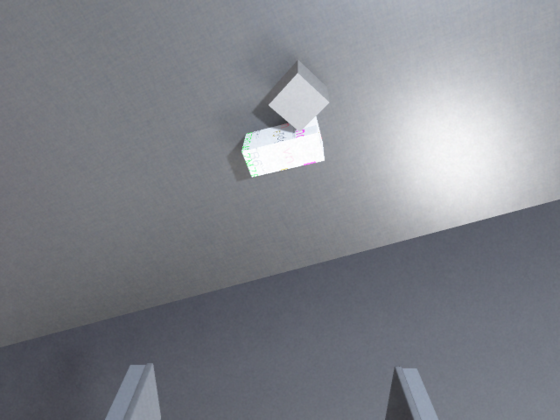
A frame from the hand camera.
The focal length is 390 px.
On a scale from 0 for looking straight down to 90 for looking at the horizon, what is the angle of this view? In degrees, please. 37 degrees
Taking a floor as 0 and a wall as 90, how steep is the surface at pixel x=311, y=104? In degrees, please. 0 degrees
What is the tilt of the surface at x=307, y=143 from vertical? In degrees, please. 90 degrees
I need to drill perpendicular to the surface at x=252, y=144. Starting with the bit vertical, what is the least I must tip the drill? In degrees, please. 89 degrees
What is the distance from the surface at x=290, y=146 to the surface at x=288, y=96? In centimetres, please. 5 cm
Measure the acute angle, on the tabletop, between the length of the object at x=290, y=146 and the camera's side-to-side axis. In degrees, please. 16 degrees
